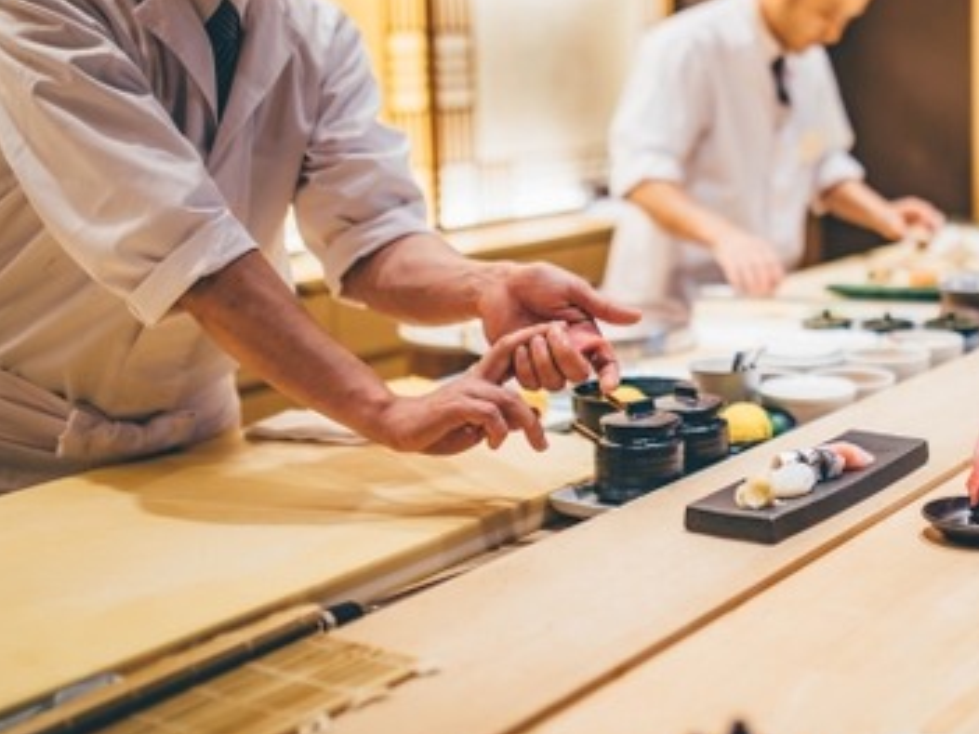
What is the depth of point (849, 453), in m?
2.102
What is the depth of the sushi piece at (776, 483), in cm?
193.1
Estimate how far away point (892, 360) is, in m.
2.881
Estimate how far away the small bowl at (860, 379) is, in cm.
276.2
